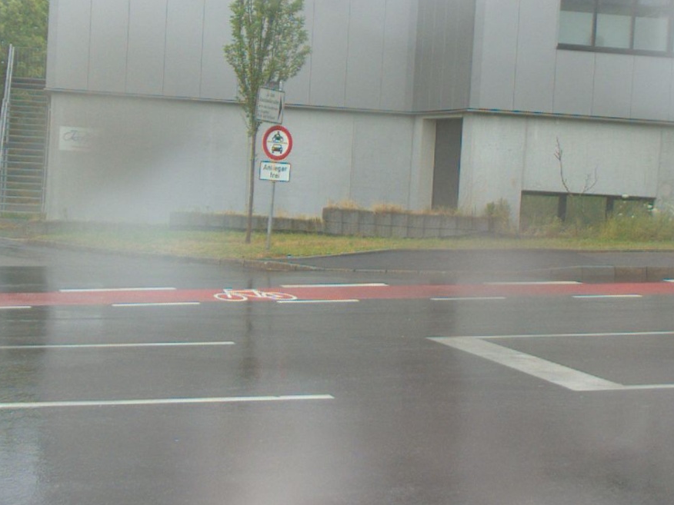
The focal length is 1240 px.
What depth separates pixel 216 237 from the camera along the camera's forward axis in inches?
1039

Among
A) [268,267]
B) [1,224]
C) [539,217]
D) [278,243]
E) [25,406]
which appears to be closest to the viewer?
[25,406]

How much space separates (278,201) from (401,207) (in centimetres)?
571

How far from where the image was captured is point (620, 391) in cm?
967

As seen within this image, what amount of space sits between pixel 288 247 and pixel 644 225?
7.87 meters

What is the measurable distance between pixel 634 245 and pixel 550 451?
1569 centimetres

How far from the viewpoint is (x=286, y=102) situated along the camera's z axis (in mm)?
33812

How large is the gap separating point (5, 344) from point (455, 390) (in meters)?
4.11

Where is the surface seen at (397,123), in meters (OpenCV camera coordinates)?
(1.67, -3.44, 34.69)

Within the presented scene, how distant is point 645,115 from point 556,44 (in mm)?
2839

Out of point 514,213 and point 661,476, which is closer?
point 661,476

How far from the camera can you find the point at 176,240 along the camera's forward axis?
82.5 feet

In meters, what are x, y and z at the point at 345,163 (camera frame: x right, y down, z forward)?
(0.25, -2.35, 34.49)

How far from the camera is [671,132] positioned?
31061 mm

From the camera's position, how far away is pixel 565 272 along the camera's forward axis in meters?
19.7

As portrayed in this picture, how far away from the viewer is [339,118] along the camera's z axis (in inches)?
1352

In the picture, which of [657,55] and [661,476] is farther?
[657,55]

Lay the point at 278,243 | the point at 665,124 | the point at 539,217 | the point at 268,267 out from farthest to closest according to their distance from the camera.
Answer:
the point at 665,124, the point at 539,217, the point at 278,243, the point at 268,267

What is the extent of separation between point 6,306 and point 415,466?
849cm

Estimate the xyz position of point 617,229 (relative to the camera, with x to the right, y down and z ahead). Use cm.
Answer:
(592, -48, 2661)

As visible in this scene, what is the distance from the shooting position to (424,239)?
2545cm

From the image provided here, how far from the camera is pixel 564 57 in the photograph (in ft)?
98.8

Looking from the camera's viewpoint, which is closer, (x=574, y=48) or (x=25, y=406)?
(x=25, y=406)
